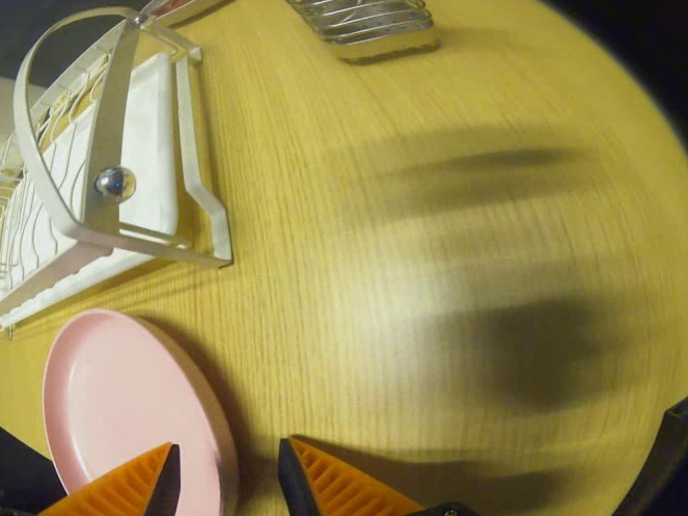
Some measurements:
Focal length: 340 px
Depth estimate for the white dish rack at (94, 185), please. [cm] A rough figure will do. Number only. 10
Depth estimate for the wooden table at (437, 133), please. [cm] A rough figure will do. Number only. 14
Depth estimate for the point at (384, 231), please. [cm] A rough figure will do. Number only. 15
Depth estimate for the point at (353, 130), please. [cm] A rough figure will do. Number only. 16
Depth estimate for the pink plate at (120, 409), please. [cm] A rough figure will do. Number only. 16
